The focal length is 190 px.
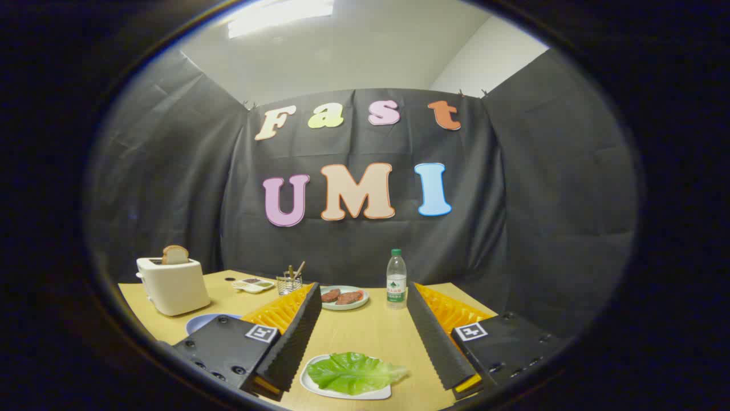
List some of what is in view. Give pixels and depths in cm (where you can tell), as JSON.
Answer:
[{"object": "blue plate", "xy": [200, 322]}, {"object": "small wire holder", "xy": [288, 283]}, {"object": "white tray", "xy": [315, 389]}, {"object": "wooden table", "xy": [365, 333], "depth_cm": 38.8}, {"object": "water bottle", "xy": [396, 278]}, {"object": "toaster", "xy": [173, 285]}]

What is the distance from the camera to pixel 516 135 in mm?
715

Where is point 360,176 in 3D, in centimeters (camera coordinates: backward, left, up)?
(-97.8, 5.2, 22.0)

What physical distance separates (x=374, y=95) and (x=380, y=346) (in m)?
1.503

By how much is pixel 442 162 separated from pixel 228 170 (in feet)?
4.458

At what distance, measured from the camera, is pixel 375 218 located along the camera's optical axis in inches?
37.04

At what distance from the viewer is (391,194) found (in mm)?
956

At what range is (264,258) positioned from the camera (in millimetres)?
929

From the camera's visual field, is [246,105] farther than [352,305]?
Yes

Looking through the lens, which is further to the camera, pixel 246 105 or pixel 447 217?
pixel 246 105

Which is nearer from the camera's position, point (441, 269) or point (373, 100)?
point (441, 269)

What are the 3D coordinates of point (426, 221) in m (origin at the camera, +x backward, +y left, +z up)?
(-0.909, -0.283, -0.052)

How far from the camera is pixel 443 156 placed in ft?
3.130

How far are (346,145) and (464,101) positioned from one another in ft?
3.103

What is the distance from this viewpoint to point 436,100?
3.376 feet

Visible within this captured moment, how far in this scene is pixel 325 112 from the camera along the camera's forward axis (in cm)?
105.8

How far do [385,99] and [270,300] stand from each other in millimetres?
1439

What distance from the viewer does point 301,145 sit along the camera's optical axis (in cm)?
102.7
